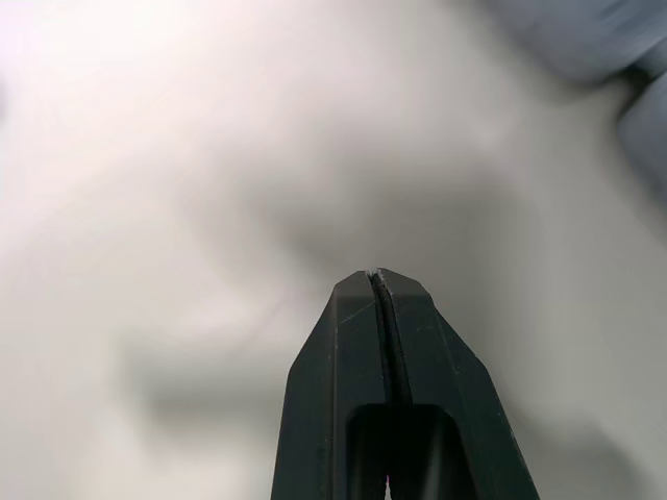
Compared with the surface at column 462, row 143, is the surface at column 305, row 297 farther from the camera?
Options: Yes | No
Answer: No
Compared with the surface at column 174, row 336, is the surface at column 450, row 160 farther from the camera?
Options: Yes | No
Answer: Yes
Compared with the surface at column 239, row 270, is the surface at column 460, row 354 farther from the camera?
Options: Yes | No
Answer: No
Depth reading at the surface at column 255, row 341?
Options: 10.1 centimeters | 6.6 centimeters | 2.8 centimeters | 4.3 centimeters
Answer: 10.1 centimeters
